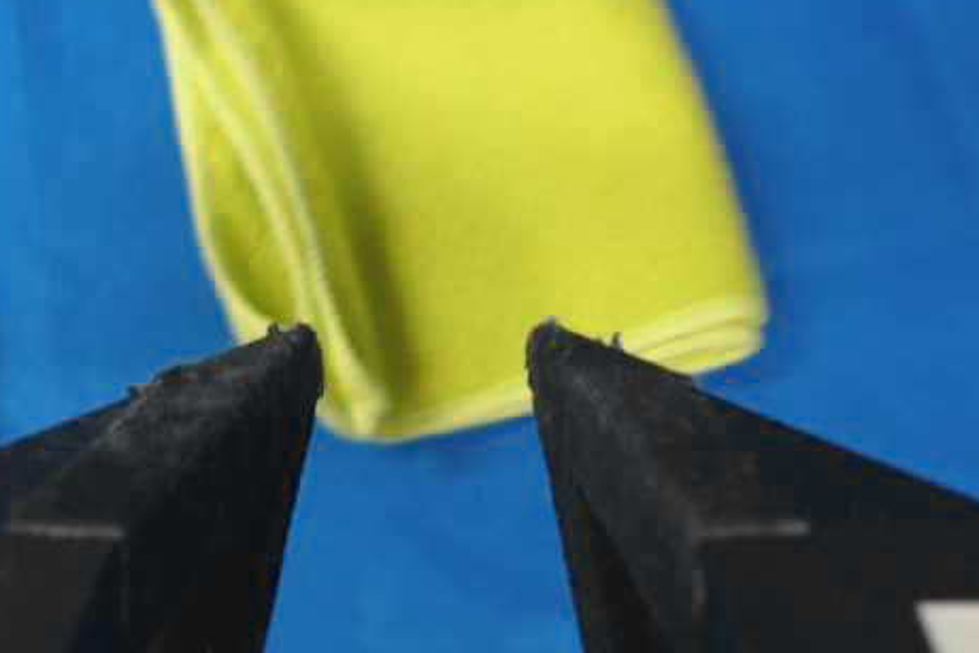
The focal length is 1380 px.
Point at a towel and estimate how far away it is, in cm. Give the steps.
Pixel: (475, 132)
Edges: (199, 237), (699, 87)
Span in the image = √((699 - 199)² + (237 - 87)²) = 522 px
Physical span ≈ 14.5 cm
Depth = focal length · physical span / span in the image = 1380 · 14.5 / 522 = 38.3 cm
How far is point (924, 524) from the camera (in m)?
0.087
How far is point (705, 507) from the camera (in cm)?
9.2
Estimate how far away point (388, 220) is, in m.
0.370
